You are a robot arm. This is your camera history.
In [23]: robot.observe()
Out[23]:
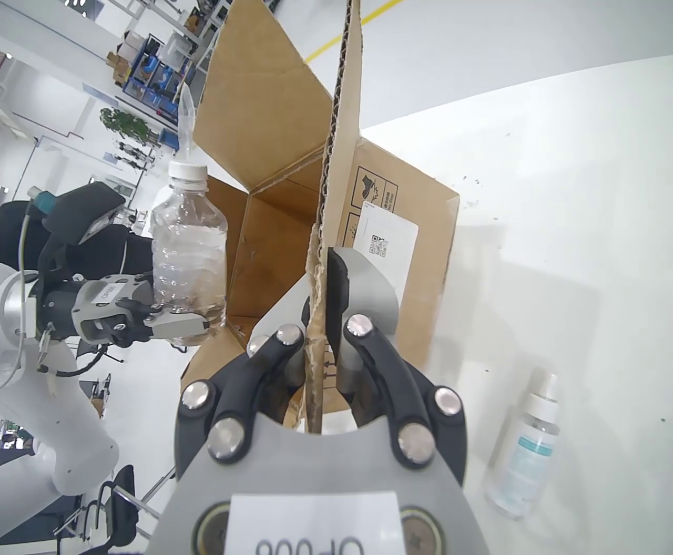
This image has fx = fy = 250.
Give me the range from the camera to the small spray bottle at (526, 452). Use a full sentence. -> The small spray bottle at (526, 452) lies at roughly 21.7cm from the camera.
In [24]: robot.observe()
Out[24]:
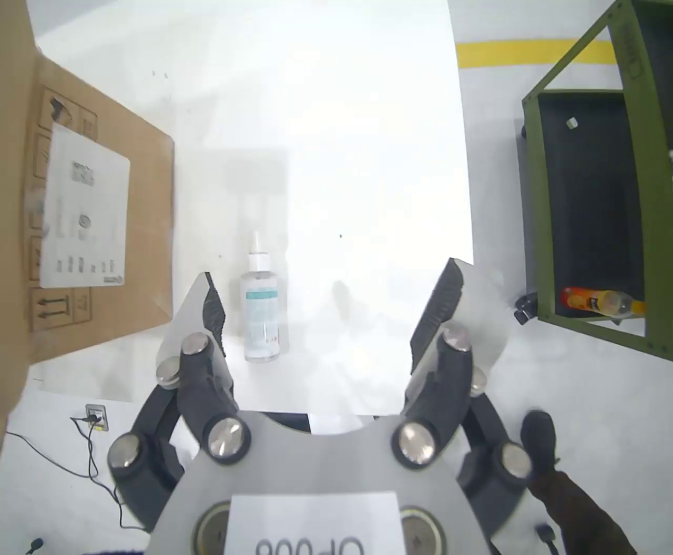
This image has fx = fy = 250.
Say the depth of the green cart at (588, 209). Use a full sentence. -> Looking through the camera, the green cart at (588, 209) is about 67.2cm away.
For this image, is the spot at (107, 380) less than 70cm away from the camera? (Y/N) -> Y
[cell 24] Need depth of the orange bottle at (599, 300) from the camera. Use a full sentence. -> The orange bottle at (599, 300) sits 59.3cm from the camera.
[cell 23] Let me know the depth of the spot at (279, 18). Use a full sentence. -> Relative to the camera, the spot at (279, 18) sits at a depth of 333.7cm.
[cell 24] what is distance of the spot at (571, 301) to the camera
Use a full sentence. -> Seen from the camera, the spot at (571, 301) lies at a depth of 66.6cm.
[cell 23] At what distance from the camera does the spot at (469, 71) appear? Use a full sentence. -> Relative to the camera, the spot at (469, 71) sits at a depth of 112.2cm.
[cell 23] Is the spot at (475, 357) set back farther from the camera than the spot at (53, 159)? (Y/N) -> N
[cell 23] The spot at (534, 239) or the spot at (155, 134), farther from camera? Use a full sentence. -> Of the spot at (534, 239) and the spot at (155, 134), the more remote from the camera is the spot at (155, 134).
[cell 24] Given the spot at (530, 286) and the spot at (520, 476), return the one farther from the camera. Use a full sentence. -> Of the spot at (530, 286) and the spot at (520, 476), the one sitting further away is the spot at (530, 286).
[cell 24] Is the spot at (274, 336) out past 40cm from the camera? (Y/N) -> N
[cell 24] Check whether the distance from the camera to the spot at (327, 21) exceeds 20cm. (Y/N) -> Y
